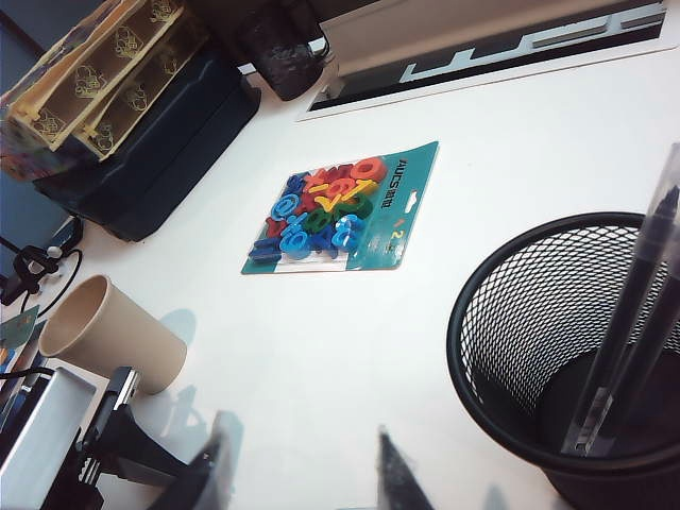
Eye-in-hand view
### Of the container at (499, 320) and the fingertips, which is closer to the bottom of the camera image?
The fingertips are nearer the bottom of the camera image than the container at (499, 320).

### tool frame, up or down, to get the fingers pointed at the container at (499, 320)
Move the gripper down.

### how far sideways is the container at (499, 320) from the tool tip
It's 6.9 cm right.

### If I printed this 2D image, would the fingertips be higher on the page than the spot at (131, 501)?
Yep.

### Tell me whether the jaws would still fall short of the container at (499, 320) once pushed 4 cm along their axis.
yep

